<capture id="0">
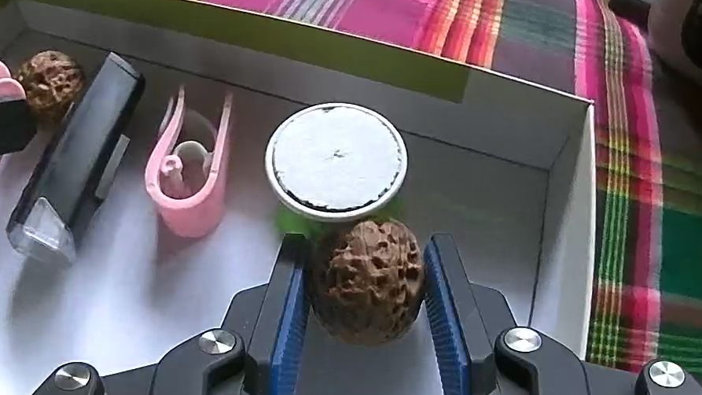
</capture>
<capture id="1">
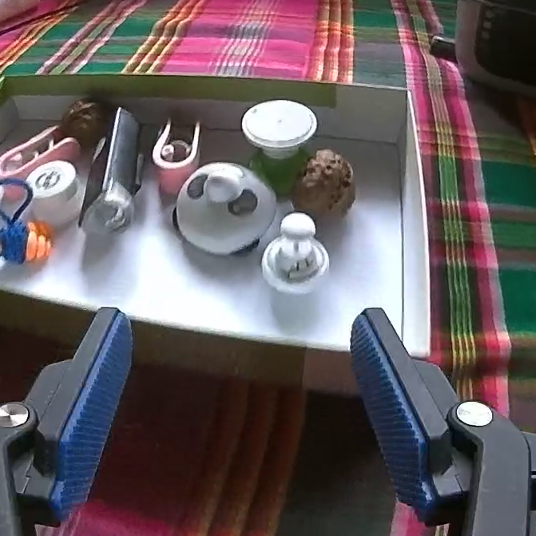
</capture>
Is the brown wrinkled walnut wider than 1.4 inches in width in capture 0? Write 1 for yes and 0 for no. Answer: 0
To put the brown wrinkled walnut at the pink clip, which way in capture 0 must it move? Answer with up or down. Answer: up
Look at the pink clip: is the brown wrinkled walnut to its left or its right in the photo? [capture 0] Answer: right
